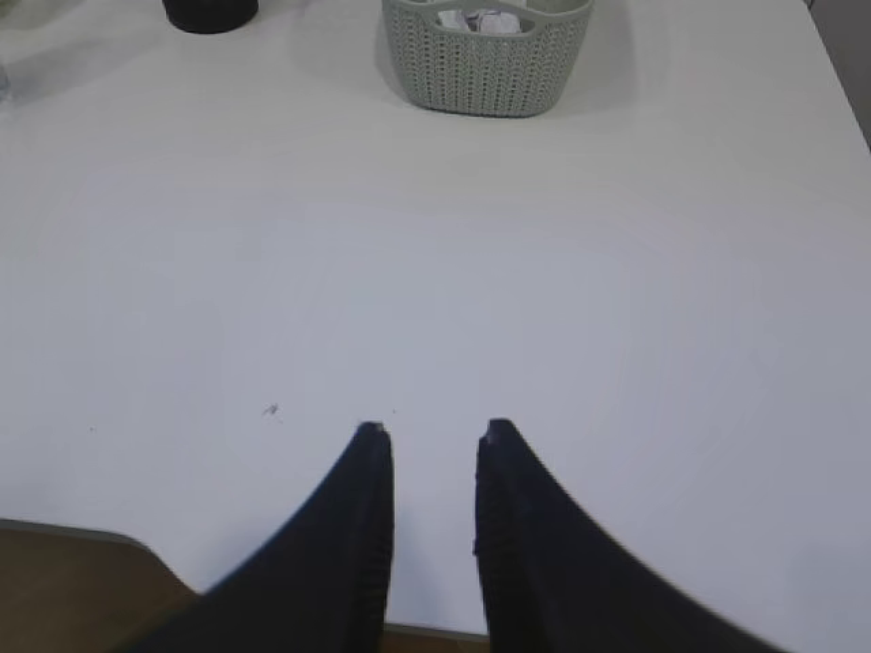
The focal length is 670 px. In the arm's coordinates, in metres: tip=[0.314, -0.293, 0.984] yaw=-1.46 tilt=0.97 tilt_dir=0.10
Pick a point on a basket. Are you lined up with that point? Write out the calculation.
Basket: at (490, 70)
Spot straight below the gripper: (416, 601)
Error right in the image ≈ 0.051 m
Error up in the image ≈ 0.339 m
Image right, in the arm's axes = (cos(yaw), sin(yaw)) = (cos(-1.46), sin(-1.46)) = (0.111, -0.994)
Image up, in the arm's axes = (-sin(yaw), cos(yaw)) = (0.994, 0.111)
Move = error right * image right + error up * image up = 0.051 * (0.111, -0.994) + 0.339 * (0.994, 0.111) = (0.343, -0.013) m
New position = tip + move = (0.314, -0.293) + (0.343, -0.013) = (0.657, -0.306) m
Distance to move = sqrt(0.343^2 + (-0.013)^2) = 0.343 m
Lined up (within 0.02 m)? 0.343 >= 0.02, so no
